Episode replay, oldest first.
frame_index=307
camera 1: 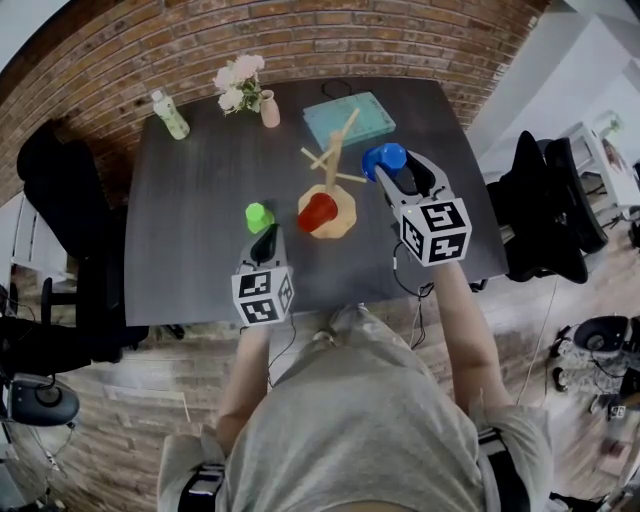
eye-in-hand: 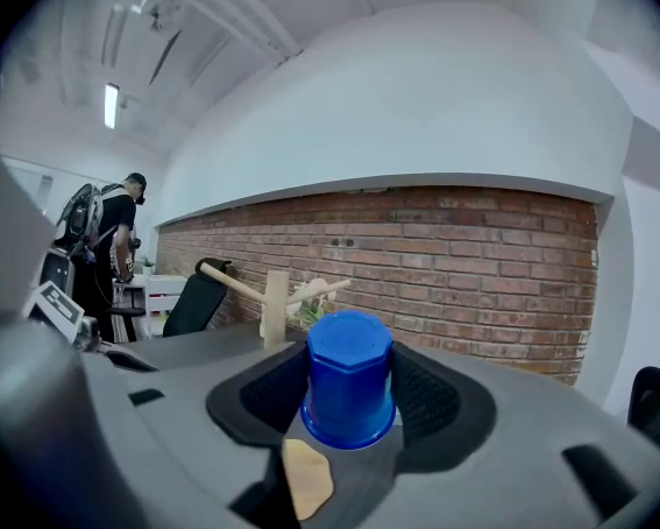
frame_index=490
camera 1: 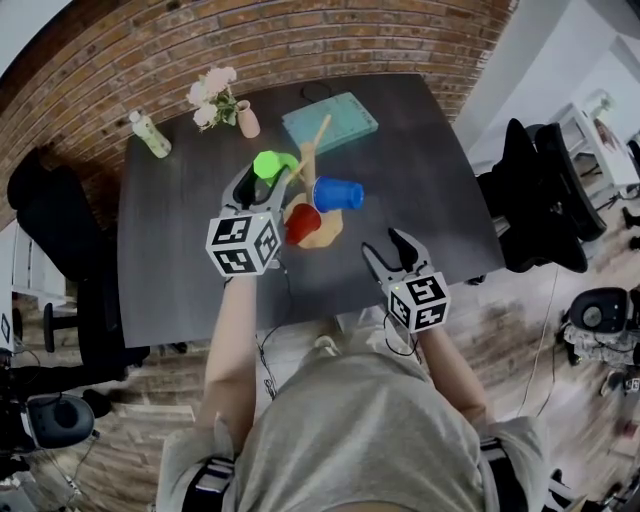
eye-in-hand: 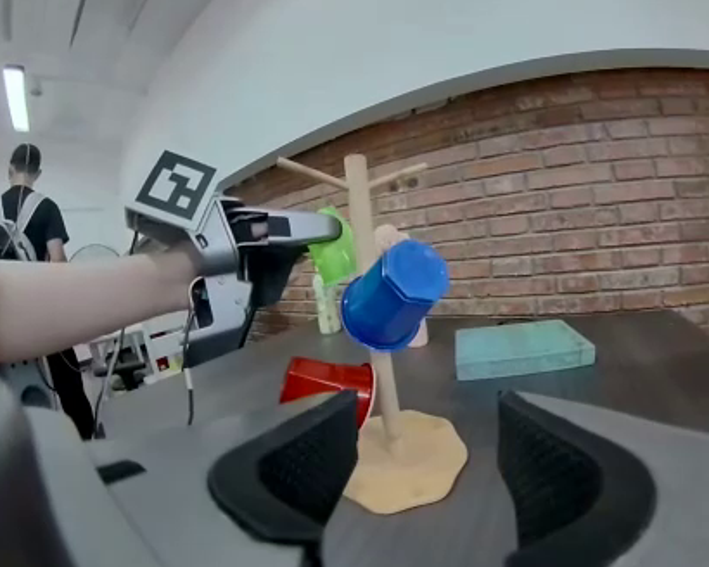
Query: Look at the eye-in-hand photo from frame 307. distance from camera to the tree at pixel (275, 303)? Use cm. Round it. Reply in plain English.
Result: I'd estimate 17 cm.
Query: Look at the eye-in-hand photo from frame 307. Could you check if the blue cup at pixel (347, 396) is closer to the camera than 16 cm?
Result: Yes.
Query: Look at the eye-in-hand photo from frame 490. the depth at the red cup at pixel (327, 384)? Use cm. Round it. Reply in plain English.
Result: 23 cm from the camera.
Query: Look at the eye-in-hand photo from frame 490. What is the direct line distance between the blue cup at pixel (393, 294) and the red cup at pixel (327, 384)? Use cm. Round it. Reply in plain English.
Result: It's about 12 cm.
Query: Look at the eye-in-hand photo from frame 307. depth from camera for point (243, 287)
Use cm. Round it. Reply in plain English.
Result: Roughly 16 cm.
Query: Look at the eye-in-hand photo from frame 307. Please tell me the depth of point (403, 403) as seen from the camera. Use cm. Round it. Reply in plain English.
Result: Looks like 8 cm.
